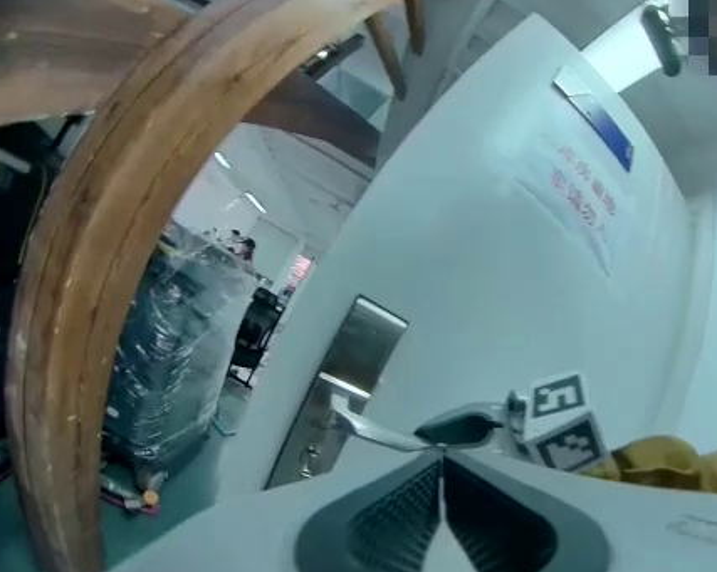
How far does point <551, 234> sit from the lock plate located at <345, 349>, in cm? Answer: around 36.6 cm
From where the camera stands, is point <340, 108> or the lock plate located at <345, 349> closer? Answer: the lock plate located at <345, 349>
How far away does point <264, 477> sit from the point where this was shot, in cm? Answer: around 27.9 cm
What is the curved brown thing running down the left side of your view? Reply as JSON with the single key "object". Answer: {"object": "wooden door frame"}
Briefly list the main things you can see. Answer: Door, handle, wooden frame, signs, plastic-wrapped equipment, chair, markers, gripper
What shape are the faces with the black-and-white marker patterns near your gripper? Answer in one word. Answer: Square
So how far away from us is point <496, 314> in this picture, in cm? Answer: around 31.7 cm
